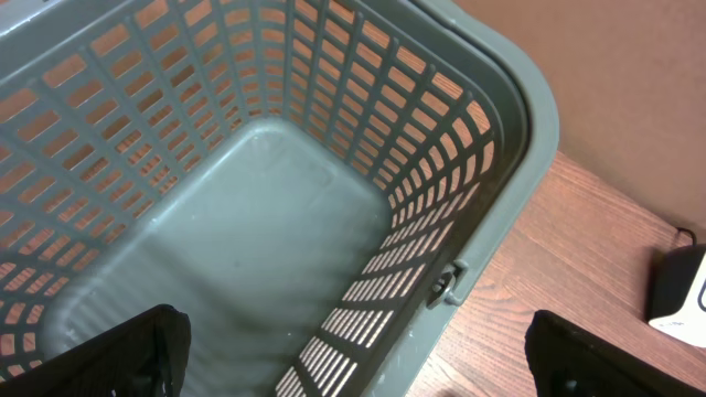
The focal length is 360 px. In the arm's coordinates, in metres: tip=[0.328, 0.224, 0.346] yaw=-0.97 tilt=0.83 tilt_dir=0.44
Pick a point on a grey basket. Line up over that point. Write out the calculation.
Grey basket: at (276, 156)
Going straight down, the gripper lands at: (300, 331)
Gap right in the picture ≈ -0.044 m
Gap up in the picture ≈ 0.213 m
Picture right, in the arm's axes = (cos(yaw), sin(yaw)) = (cos(-0.97), sin(-0.97)) = (0.565, -0.825)
Picture up, in the arm's axes = (-sin(yaw), cos(yaw)) = (0.825, 0.565)
Move = gap right * picture right + gap up * picture up = -0.044 * (0.565, -0.825) + 0.213 * (0.825, 0.565) = (0.151, 0.157) m
New position = tip + move = (0.328, 0.224) + (0.151, 0.157) = (0.479, 0.381) m
Distance to move = sqrt(0.151^2 + 0.157^2) = 0.218 m
Lined up to begin with (within 0.02 m)? 0.218 >= 0.02, so no
